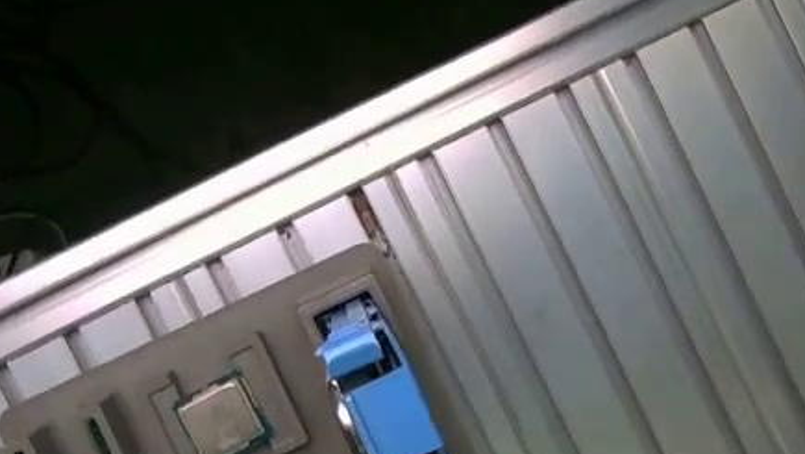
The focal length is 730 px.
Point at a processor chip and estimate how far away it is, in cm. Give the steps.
Position in the image: (219, 417)
Edge pixels: (205, 389), (237, 452)
Span in the image = sqrt((237 - 205)^2 + (452 - 389)^2) = 71 px
Real span ≈ 3.4 cm
Distance = focal length * real span / span in the image = 730 * 3.4 / 71 = 35.0 cm
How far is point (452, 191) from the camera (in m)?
0.376
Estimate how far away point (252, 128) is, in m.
1.195
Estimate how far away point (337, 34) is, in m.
1.205
